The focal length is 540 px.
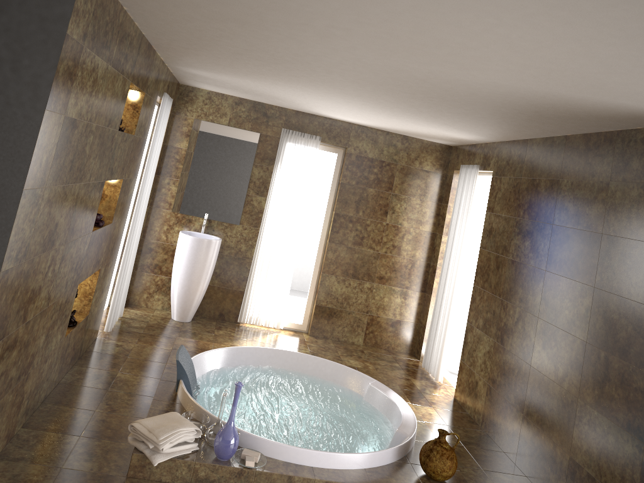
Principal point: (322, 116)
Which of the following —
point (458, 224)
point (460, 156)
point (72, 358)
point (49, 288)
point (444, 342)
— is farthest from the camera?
point (460, 156)

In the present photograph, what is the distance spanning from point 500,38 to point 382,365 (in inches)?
175

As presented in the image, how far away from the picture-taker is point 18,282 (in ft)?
8.37

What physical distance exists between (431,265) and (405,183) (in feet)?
3.31

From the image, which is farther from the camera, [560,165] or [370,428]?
[560,165]

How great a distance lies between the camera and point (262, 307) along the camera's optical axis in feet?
20.0

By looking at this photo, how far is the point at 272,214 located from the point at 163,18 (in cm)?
340

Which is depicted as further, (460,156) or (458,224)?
(460,156)

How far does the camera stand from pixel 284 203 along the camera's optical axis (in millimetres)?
6261

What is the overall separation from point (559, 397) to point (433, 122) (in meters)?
2.41

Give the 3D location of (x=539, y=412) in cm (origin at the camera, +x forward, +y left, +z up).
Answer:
(387, -155, -211)

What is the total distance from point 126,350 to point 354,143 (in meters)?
3.24

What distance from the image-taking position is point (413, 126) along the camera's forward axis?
5.70 metres

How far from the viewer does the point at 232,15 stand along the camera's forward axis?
292cm

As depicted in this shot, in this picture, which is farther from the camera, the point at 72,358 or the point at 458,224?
the point at 458,224

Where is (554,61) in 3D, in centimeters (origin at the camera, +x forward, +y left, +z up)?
(254, -109, 26)

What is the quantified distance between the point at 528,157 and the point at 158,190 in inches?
154

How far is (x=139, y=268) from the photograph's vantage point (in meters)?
6.00

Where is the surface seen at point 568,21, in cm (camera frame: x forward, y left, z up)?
(202, -92, 36)

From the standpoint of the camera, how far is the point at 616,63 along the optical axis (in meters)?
2.38

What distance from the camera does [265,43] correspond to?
134 inches

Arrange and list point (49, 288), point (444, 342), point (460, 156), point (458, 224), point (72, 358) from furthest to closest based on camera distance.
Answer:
point (460, 156) > point (458, 224) > point (444, 342) > point (72, 358) > point (49, 288)

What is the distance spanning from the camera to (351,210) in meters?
6.41
